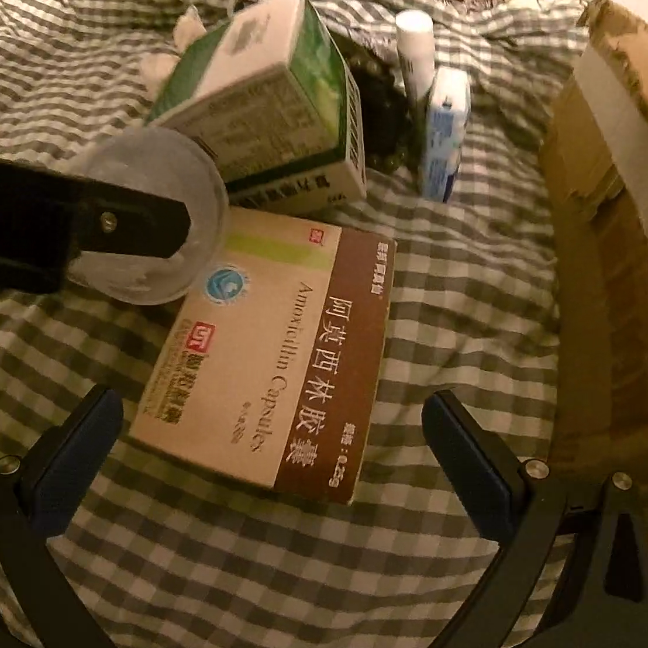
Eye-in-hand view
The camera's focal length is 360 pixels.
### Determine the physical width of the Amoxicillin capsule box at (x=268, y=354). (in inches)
2.5in.

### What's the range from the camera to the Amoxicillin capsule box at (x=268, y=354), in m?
0.105m.

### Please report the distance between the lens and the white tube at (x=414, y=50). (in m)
0.134m.

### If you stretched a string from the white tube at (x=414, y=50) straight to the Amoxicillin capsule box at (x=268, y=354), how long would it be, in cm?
14.9cm.

